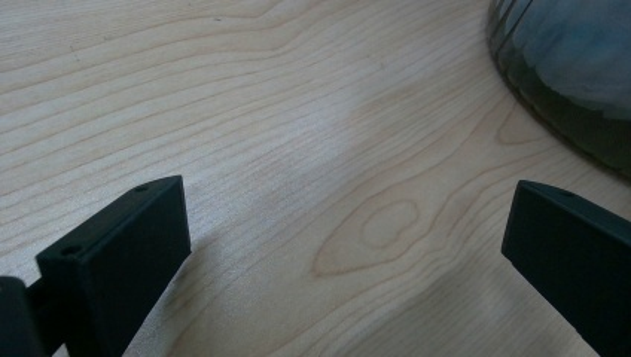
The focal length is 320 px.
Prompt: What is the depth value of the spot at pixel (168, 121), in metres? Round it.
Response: 0.12 m

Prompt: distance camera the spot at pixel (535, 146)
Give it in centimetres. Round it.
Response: 14 cm

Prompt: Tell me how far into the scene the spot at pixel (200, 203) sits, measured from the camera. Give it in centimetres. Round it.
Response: 11 cm

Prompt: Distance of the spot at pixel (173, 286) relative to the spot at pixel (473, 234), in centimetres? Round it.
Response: 10 cm

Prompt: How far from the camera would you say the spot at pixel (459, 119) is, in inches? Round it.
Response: 5 in

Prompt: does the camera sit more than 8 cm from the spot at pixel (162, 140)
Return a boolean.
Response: true

